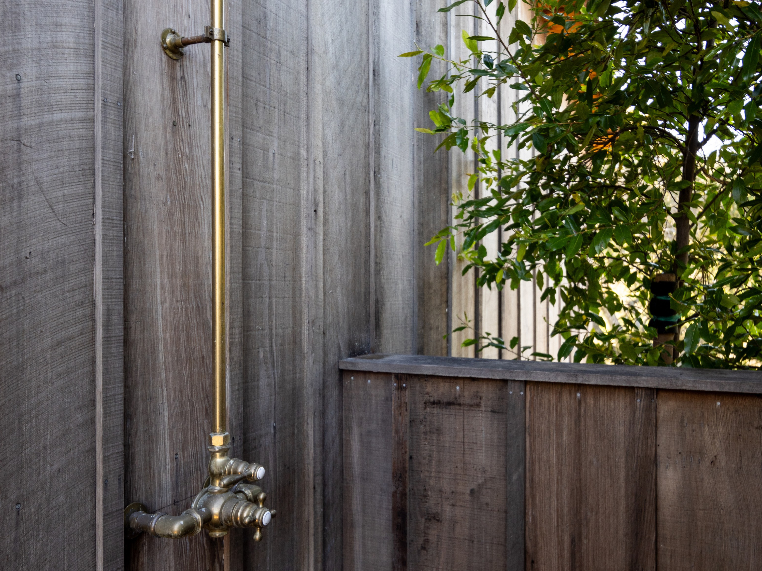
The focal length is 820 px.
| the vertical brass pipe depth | 1.4 metres |
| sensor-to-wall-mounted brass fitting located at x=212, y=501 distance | 1.3 metres |
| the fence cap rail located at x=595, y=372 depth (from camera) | 1.6 metres |
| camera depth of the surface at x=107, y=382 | 1.2 metres |
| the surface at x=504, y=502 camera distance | 1.7 metres |
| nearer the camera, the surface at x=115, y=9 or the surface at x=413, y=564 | the surface at x=115, y=9 |
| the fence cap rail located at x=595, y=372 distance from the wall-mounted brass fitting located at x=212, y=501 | 0.7 metres |
